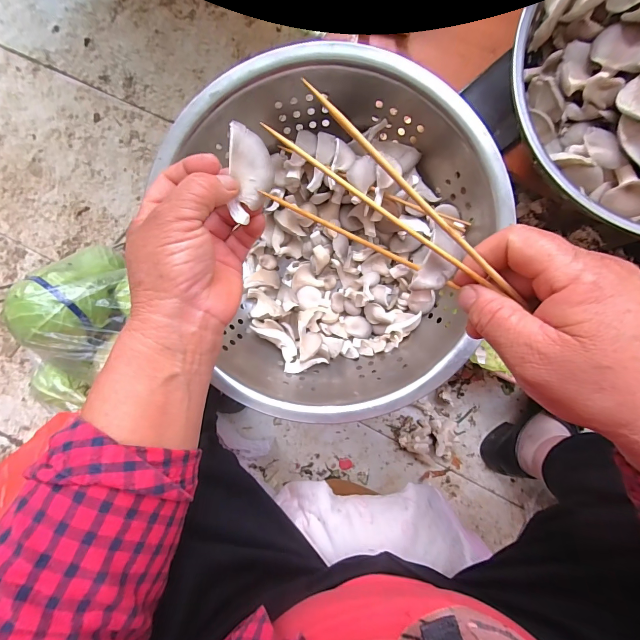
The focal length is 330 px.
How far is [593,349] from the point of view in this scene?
147 millimetres

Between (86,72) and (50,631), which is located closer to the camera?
(50,631)

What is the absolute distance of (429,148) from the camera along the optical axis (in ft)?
1.202

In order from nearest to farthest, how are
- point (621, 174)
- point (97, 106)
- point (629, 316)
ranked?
point (629, 316), point (621, 174), point (97, 106)

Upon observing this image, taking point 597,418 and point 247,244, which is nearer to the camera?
point 597,418

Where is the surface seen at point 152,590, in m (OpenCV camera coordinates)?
(-0.103, 0.167, 0.205)

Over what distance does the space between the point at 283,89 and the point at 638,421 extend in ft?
1.261

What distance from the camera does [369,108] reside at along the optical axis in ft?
1.165

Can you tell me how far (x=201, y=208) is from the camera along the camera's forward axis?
201 mm

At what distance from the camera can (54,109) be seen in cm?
73.7

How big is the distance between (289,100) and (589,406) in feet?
1.218

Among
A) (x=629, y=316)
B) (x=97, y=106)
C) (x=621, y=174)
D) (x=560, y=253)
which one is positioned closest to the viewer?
(x=629, y=316)

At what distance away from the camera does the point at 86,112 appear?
28.91 inches

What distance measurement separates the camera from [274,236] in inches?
16.58

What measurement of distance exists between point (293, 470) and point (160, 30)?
984 mm

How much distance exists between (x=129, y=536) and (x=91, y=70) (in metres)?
0.956

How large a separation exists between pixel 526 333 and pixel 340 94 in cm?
31.4

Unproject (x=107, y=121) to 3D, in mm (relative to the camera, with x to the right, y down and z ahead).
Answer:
(-469, -438, 734)

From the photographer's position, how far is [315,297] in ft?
1.373

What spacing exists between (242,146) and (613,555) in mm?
432

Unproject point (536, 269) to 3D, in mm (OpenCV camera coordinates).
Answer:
(112, -26, 172)

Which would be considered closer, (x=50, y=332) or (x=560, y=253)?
(x=560, y=253)

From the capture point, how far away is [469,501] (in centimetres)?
63.8
